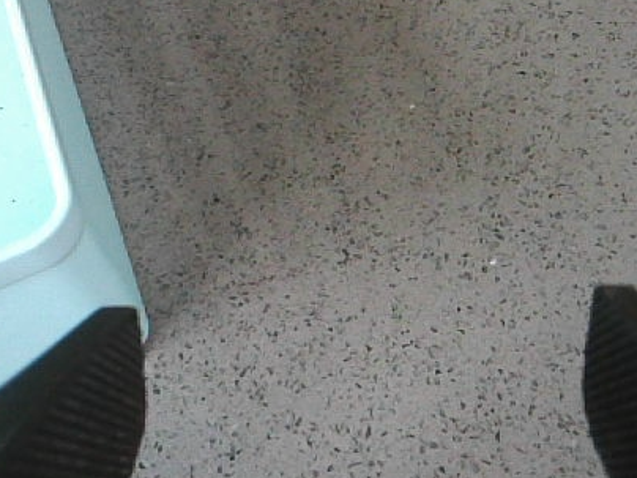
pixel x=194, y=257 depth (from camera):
33 centimeters
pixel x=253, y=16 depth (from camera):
40 centimeters
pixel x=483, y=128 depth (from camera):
34 centimeters
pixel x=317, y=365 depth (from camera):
30 centimeters
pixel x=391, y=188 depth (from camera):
33 centimeters
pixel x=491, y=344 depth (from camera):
29 centimeters
